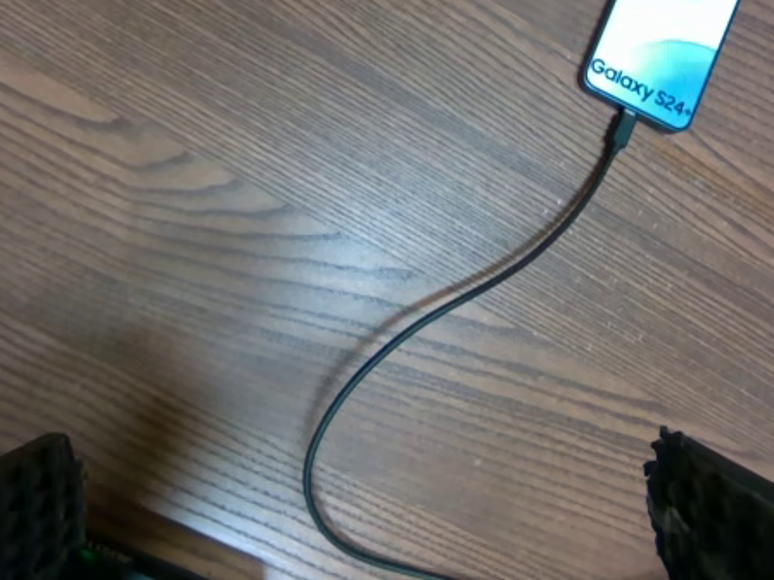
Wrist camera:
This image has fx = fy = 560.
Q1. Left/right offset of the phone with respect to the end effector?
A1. 7.8 in to the right

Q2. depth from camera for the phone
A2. 13.3 in

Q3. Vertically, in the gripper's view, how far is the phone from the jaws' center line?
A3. 2.8 in up

